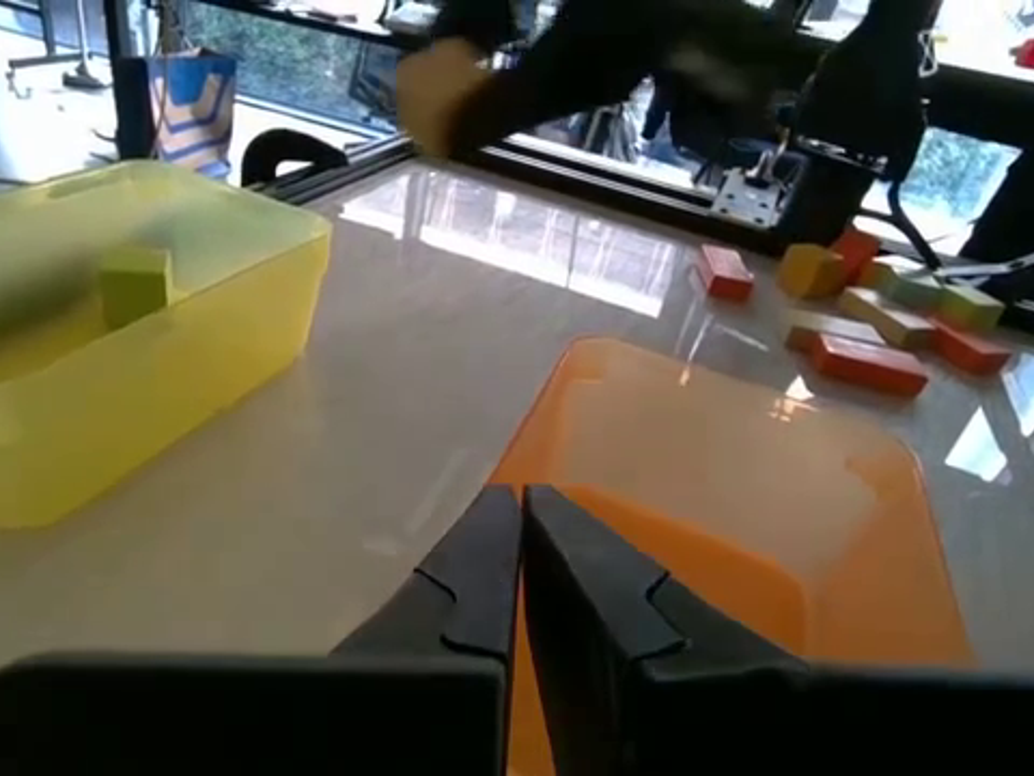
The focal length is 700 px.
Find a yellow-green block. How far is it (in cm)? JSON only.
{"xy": [136, 266], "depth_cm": 28.5}
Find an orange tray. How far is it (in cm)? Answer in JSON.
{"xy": [748, 483], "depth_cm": 27.4}
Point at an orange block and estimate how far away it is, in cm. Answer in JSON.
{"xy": [877, 367], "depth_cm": 41.3}
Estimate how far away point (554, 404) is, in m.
0.257
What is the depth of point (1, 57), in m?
3.450
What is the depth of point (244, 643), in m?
0.218
